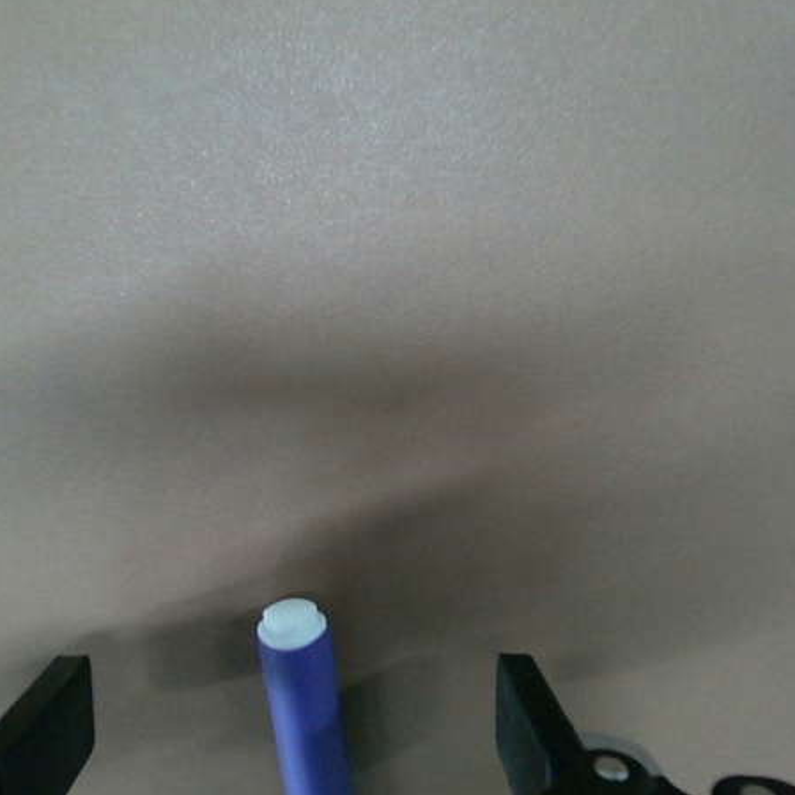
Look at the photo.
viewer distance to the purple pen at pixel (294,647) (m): 0.14
